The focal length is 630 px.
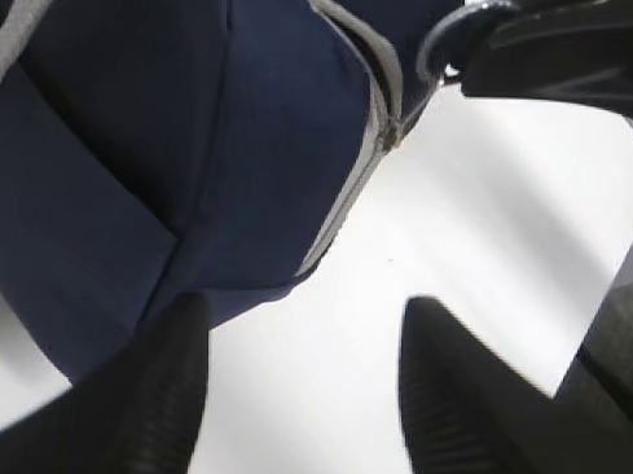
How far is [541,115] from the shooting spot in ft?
2.099

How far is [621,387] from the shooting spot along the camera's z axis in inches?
62.04

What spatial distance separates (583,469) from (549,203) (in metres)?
0.559

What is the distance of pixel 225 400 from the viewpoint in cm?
37.0

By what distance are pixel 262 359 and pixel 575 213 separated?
36.4 cm

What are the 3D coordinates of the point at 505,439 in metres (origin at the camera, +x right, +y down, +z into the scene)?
(0.021, 0.022, 0.074)

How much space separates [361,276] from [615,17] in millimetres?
302

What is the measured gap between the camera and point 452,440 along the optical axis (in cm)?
9.2

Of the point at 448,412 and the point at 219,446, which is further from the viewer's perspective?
the point at 219,446

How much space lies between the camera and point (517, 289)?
528mm

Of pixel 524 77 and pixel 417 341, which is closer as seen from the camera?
pixel 417 341

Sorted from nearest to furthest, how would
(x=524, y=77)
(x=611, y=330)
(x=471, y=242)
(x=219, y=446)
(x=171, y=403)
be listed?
(x=171, y=403), (x=524, y=77), (x=219, y=446), (x=471, y=242), (x=611, y=330)

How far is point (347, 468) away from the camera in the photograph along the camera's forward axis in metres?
0.394

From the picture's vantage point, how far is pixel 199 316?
0.107m

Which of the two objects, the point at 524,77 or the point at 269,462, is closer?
the point at 524,77

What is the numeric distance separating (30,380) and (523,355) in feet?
1.158

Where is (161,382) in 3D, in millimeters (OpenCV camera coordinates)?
(-21, 19, 86)

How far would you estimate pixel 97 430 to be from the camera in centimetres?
7.2

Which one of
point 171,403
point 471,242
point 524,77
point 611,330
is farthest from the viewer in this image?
point 611,330

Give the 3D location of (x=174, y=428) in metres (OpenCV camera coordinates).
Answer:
(-0.021, 0.027, 0.094)

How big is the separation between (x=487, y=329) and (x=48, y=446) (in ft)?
1.498

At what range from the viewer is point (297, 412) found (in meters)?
0.390

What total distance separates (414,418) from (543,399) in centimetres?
3.1
